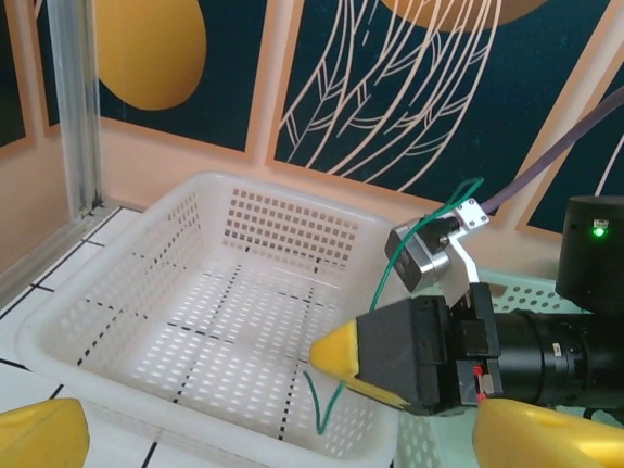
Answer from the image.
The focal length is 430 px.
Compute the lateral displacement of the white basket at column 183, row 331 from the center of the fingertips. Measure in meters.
0.098 meters left
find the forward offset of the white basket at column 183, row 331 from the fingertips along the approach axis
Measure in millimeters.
302 millimeters
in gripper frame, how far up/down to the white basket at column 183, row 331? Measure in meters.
0.192 meters down
